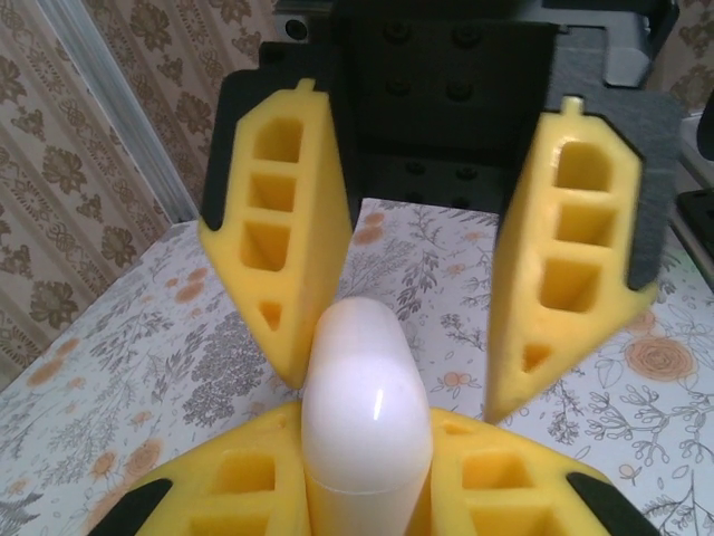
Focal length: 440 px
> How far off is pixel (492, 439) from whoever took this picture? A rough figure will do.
around 7 centimeters
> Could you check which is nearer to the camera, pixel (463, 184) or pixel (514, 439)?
pixel (514, 439)
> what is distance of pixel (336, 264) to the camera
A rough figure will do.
around 12 centimeters
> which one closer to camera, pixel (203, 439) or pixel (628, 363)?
pixel (628, 363)
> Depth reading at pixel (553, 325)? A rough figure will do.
around 8 centimeters
